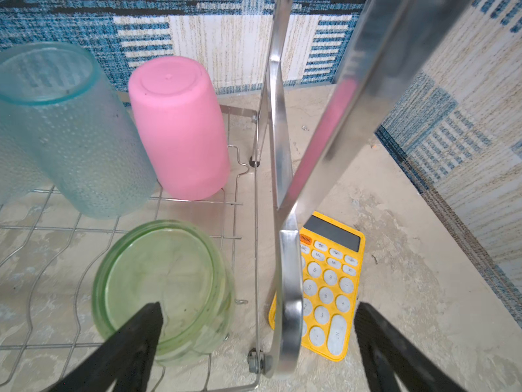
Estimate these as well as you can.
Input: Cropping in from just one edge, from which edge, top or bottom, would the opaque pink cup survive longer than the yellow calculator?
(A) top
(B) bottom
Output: B
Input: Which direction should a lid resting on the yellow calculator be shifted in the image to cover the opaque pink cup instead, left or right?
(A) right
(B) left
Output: B
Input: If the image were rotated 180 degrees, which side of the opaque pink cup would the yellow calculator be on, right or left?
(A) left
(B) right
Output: A
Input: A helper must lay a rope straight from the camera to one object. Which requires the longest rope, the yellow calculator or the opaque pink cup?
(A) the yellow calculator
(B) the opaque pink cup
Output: A
